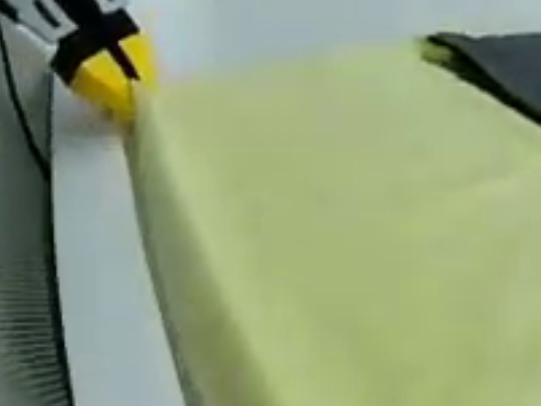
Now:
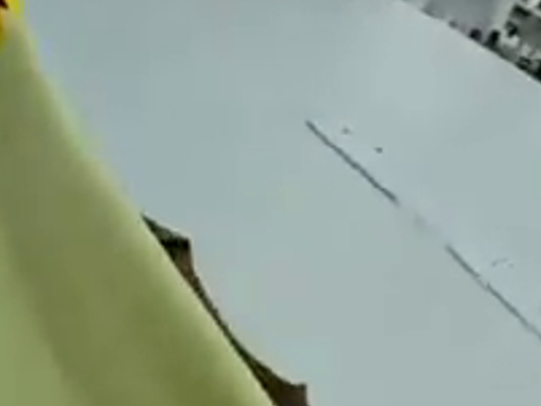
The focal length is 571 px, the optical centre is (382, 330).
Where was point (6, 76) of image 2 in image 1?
moved
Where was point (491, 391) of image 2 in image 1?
out of view
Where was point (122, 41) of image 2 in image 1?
out of view
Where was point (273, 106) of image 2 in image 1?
out of view
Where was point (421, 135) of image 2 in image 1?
out of view
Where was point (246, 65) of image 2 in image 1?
out of view
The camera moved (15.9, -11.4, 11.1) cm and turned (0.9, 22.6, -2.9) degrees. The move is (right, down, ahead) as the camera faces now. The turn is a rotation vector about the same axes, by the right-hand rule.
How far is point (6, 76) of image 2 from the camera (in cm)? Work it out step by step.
In image 1: it moved, so can't triangulate
Depth ≈ 19.9 cm
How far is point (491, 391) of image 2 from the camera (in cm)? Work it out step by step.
In image 1: out of view, so can't triangulate
Depth ≈ 31.1 cm
